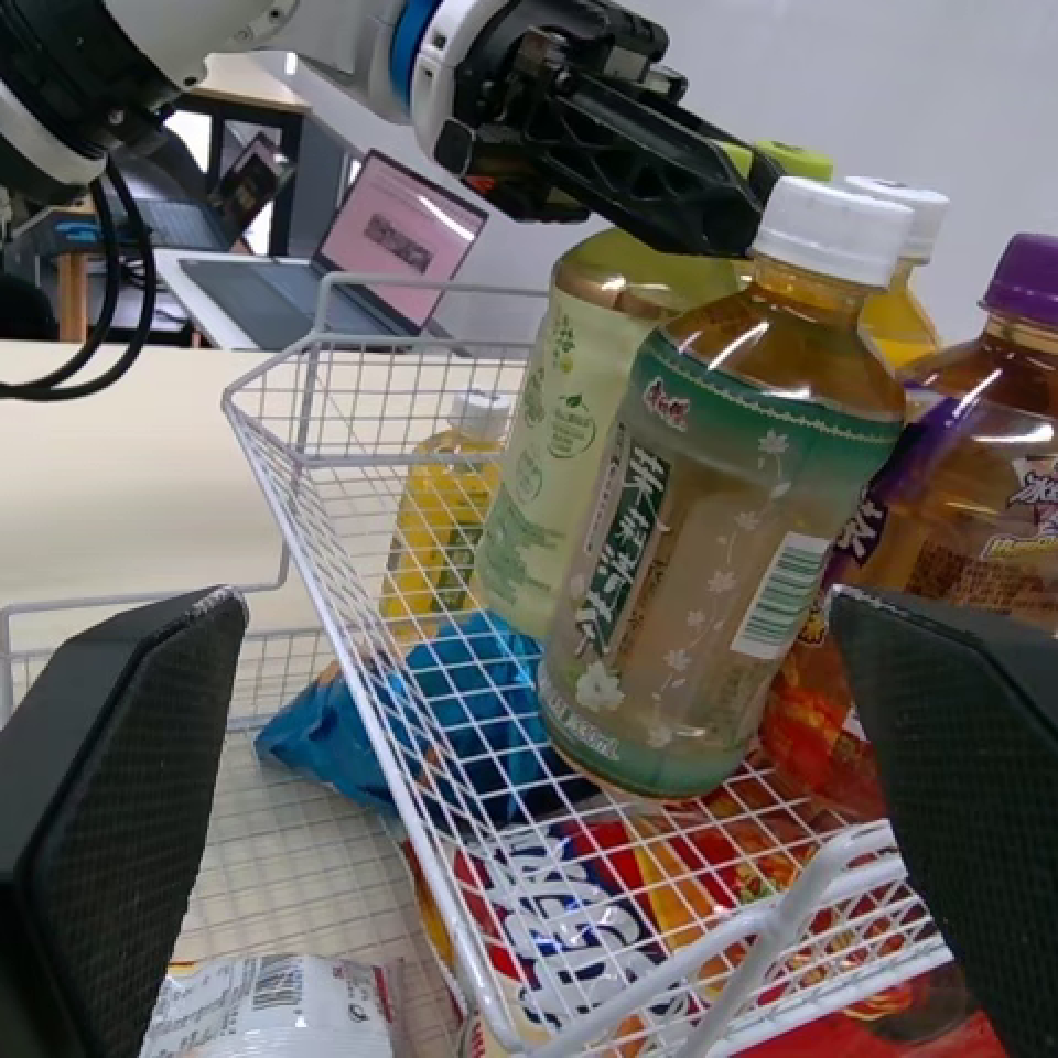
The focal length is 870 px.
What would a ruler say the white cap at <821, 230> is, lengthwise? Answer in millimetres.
I'd say 29 mm.
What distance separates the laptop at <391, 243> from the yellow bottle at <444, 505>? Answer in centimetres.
It's about 101.6 cm.
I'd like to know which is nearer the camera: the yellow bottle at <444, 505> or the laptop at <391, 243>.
It's the yellow bottle.
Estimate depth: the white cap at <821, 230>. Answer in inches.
Around 7.0 in.
